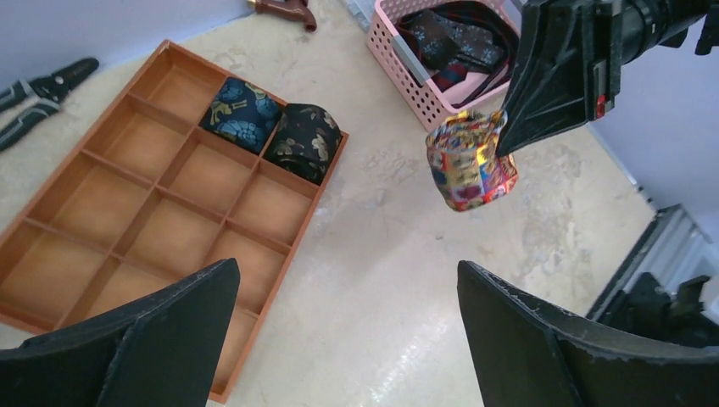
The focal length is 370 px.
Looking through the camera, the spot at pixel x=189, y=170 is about 0.463 m away.
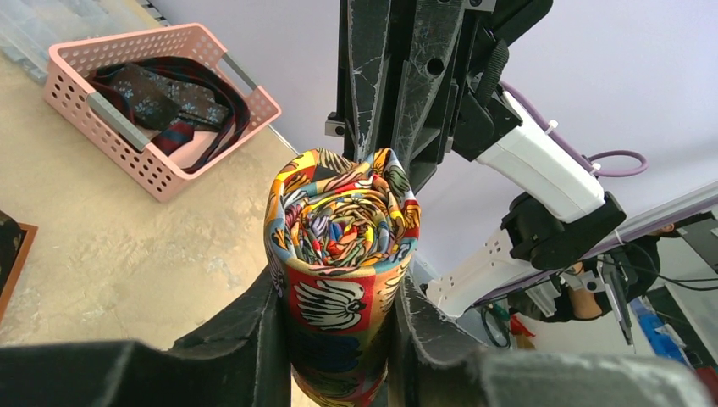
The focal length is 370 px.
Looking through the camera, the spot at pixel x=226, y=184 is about 0.612 m away.
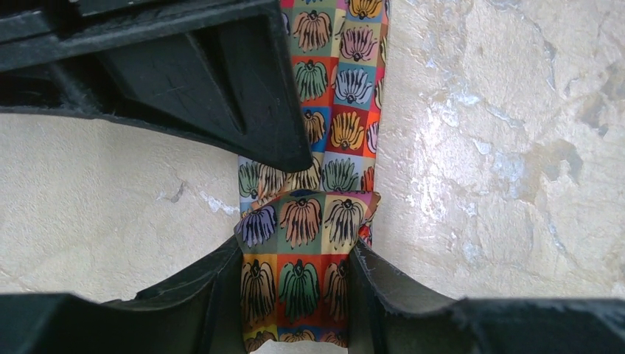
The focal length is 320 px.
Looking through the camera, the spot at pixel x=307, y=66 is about 0.155 m away.
